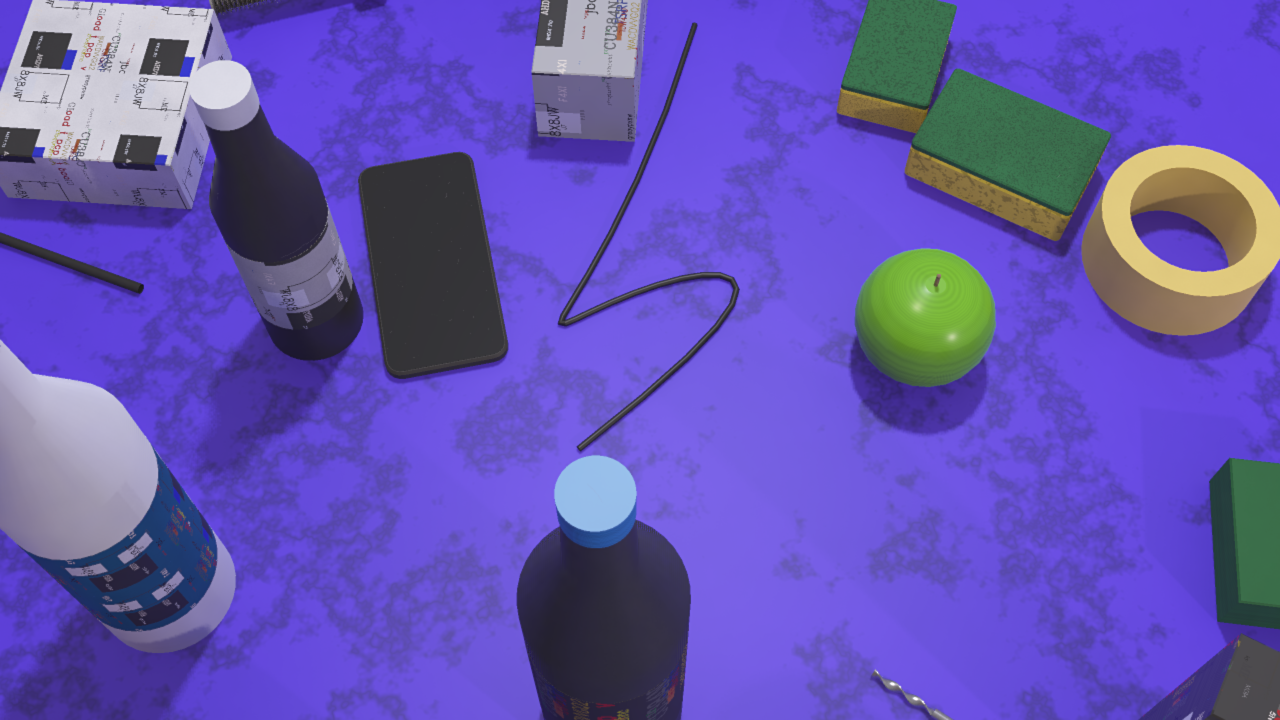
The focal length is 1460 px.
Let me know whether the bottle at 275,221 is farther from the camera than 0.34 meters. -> yes
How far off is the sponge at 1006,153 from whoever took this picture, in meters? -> about 0.927 meters
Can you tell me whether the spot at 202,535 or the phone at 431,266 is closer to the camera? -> the spot at 202,535
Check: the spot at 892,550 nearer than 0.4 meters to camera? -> no
